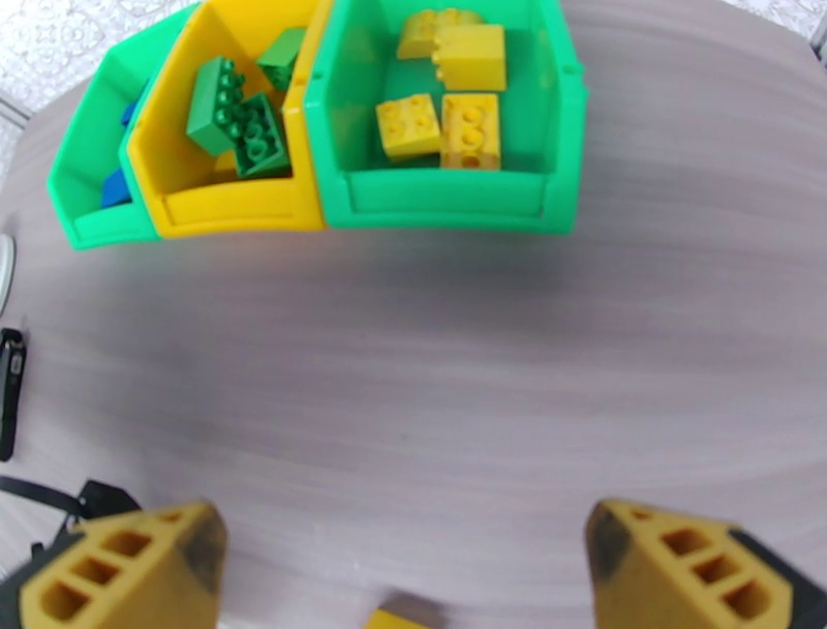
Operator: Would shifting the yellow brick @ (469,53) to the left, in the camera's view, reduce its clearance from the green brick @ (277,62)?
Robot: Yes
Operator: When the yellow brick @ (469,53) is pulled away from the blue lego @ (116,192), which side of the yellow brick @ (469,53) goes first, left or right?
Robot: Right
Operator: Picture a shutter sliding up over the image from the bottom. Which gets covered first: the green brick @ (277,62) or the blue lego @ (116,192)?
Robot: The blue lego
